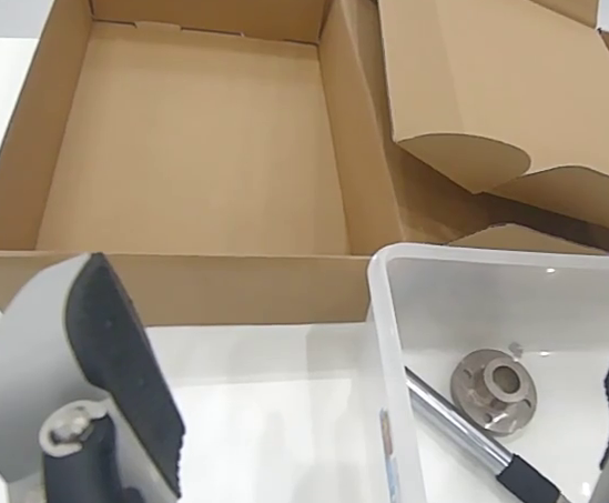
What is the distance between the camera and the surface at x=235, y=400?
0.321 metres
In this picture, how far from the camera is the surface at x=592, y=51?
0.507 metres
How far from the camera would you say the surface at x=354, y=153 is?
0.408 metres
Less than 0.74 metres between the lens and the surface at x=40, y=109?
yes
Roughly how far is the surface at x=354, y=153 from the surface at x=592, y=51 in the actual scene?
0.293 metres
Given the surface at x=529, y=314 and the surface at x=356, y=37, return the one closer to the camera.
the surface at x=529, y=314
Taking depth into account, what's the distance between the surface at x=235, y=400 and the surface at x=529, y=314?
0.195 metres
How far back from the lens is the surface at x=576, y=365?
0.373 metres
